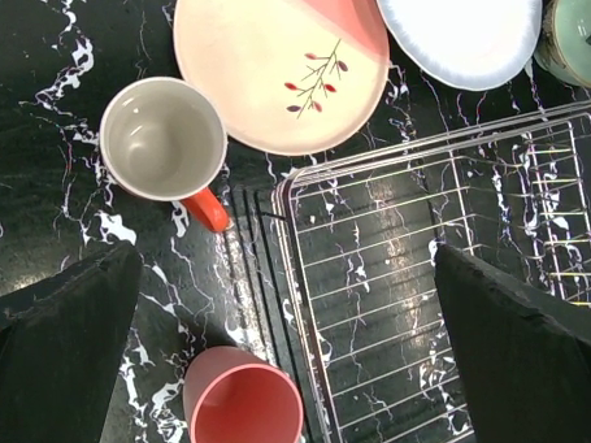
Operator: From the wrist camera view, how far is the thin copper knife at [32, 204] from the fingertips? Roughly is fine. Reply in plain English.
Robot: I don't see any thin copper knife in this image.
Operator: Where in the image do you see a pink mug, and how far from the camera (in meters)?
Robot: [242, 412], 0.41 m
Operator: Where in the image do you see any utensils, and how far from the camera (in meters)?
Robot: The camera can't see the utensils from here.
